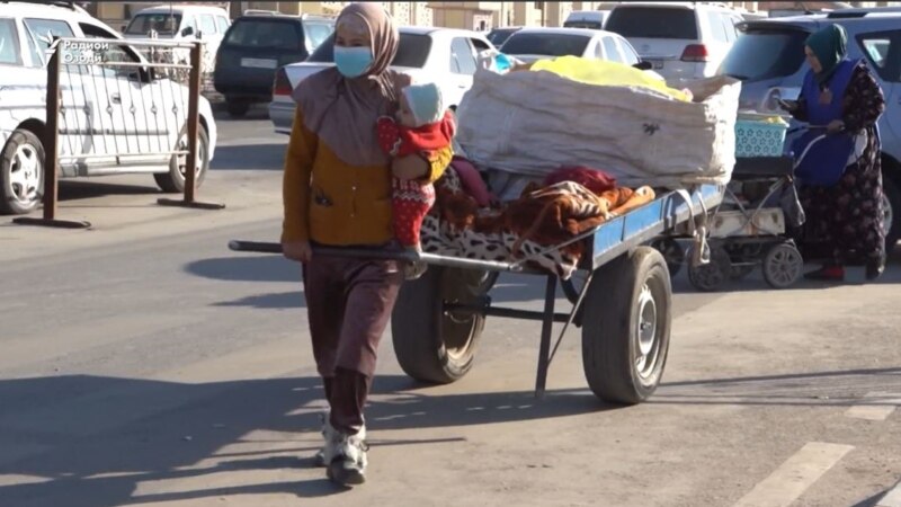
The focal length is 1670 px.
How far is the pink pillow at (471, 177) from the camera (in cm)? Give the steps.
Endpoints: (457, 155), (485, 206)
Real span ~ 27.2 cm
Apparent span = sqrt((485 - 457)**2 + (206 - 155)**2) = 58 px
Depth = focal length * real span / apparent span = 1670 * 27.2 / 58 = 783.2 cm
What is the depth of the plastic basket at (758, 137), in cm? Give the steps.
Endpoints: (735, 136), (785, 136)
Real span ~ 34.4 cm
Apparent span = 785 - 735 = 50 px
Depth = focal length * real span / apparent span = 1670 * 34.4 / 50 = 1149.0 cm
